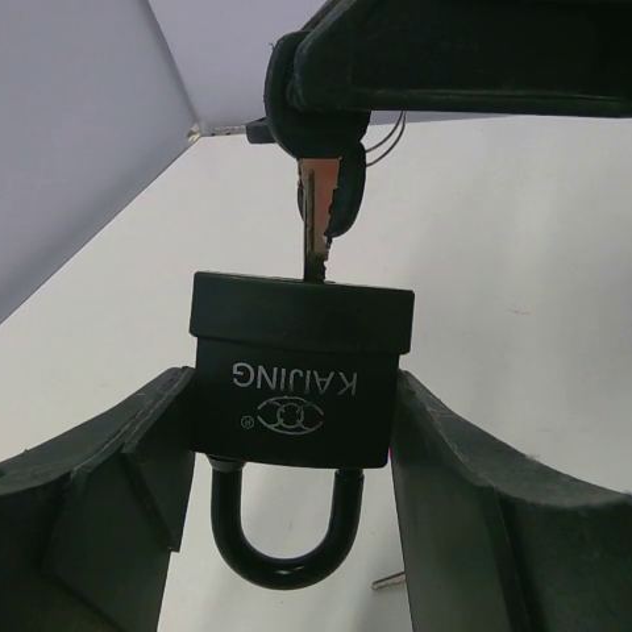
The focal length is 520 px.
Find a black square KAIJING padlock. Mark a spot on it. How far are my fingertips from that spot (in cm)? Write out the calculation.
Where the fingertips would meet: pixel (294, 377), depth ≈ 15.0 cm
Black square KAIJING padlock: pixel (296, 378), depth ≈ 12.9 cm
Forward = object depth - fingertip depth = 12.9 - 15.0 = -2.1 cm
Right of the fingertips ≈ 0.1 cm
Down from the fingertips ≈ -0.2 cm
Distance = √(forward² + right² + down²) = √((-2.1)² + 0.1² + (-0.2)²) = 2.1 cm
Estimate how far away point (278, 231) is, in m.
0.51
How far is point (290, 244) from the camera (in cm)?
48.8
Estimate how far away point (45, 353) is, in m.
0.47
